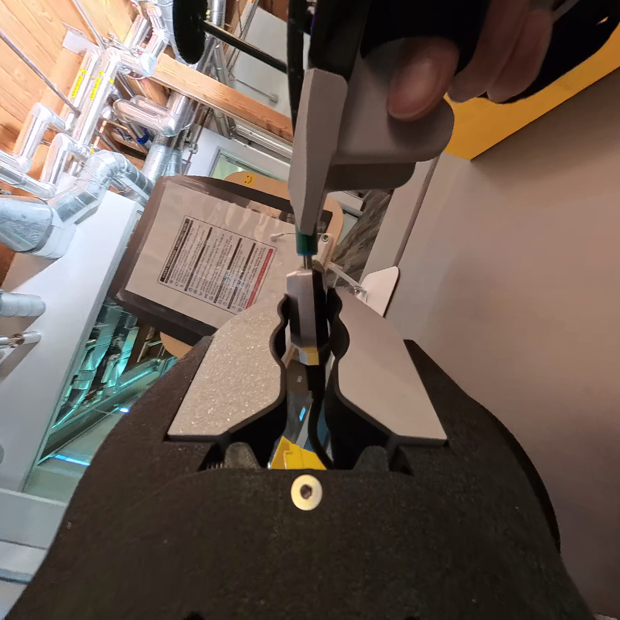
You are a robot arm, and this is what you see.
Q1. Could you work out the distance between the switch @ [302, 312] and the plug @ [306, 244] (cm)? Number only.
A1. 3.2

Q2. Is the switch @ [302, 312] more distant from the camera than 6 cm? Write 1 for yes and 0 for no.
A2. 1

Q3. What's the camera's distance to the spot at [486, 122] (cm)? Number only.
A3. 28.8

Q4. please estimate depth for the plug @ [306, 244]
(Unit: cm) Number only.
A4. 12.3

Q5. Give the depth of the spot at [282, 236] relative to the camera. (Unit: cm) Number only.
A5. 42.6

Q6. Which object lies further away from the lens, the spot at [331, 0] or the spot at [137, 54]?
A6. spot at [137, 54]

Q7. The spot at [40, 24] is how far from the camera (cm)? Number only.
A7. 215.5

